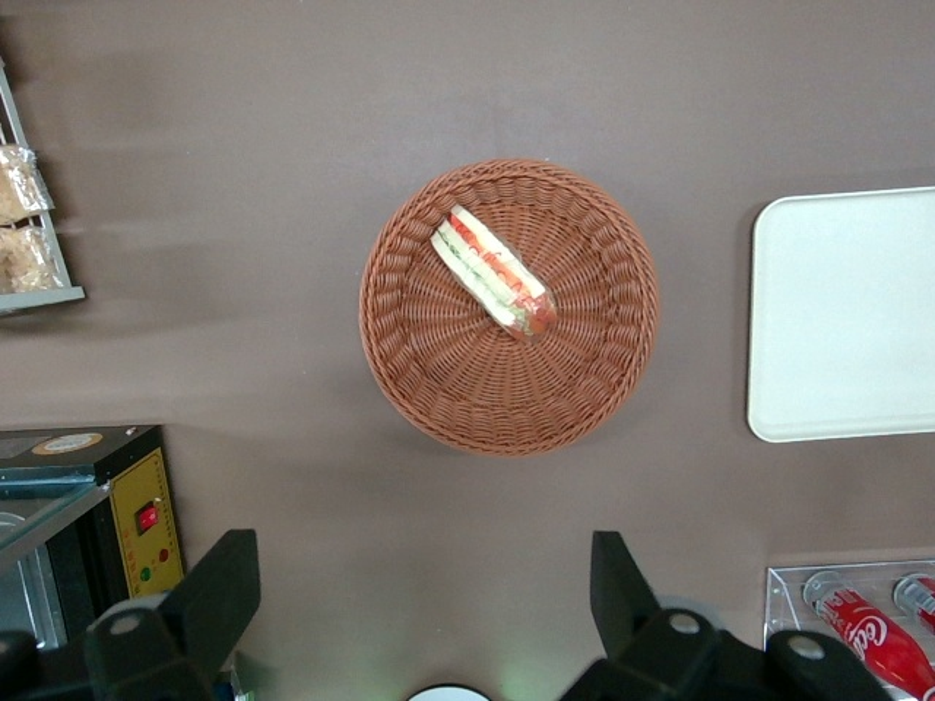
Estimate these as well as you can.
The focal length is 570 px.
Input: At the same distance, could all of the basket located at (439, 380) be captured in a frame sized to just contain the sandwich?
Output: No.
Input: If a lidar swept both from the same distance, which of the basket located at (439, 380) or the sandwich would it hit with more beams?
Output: The basket.
